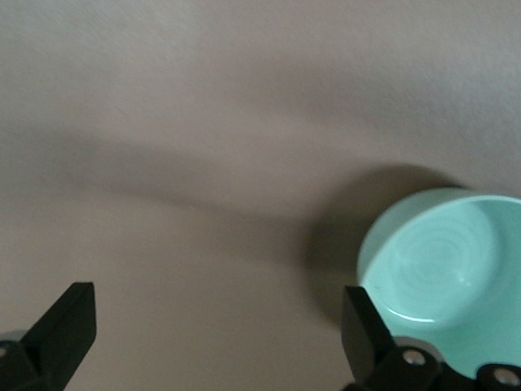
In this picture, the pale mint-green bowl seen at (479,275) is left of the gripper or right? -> Right
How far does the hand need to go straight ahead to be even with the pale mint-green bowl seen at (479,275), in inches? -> 3.8 in
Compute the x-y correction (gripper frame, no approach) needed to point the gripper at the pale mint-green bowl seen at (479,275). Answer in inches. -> 6.2 in to the right; 1.0 in down
